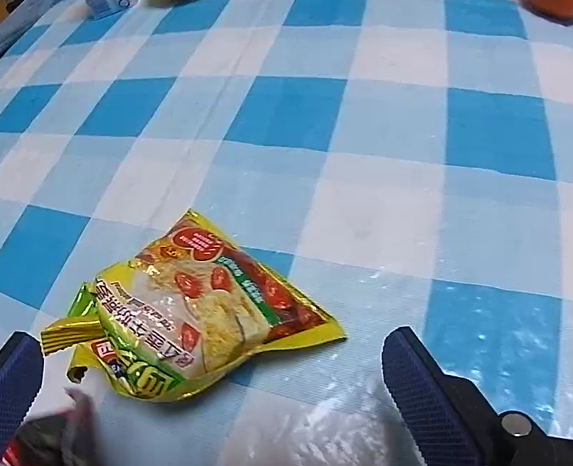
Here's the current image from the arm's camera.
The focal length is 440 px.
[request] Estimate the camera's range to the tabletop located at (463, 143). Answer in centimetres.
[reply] 19.3 cm
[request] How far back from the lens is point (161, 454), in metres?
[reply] 0.141 m
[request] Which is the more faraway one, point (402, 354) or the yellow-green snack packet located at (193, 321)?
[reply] The yellow-green snack packet located at (193, 321)
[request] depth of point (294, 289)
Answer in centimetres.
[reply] 15.9 cm
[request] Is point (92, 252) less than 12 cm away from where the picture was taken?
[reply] No
